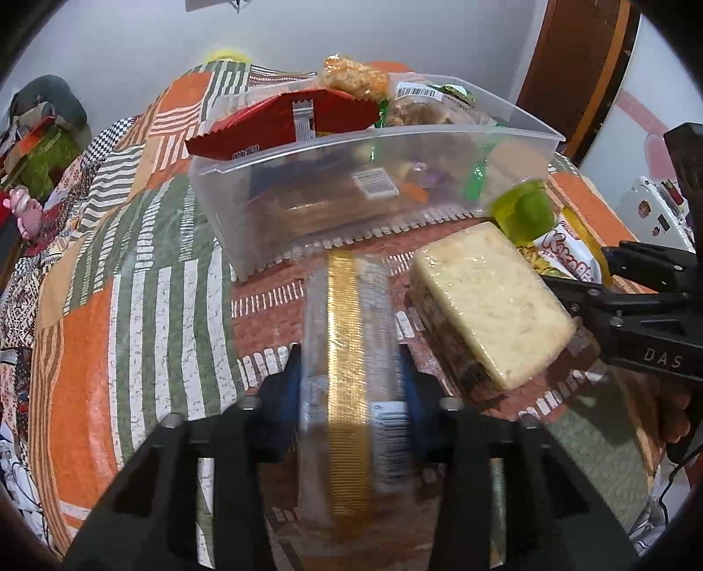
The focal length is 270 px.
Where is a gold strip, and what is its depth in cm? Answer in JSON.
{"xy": [347, 407], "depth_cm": 8.2}
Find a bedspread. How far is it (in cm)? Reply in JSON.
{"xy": [147, 330], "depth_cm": 14.4}
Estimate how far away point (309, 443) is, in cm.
7.8
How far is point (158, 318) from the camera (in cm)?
15.0
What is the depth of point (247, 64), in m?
0.550
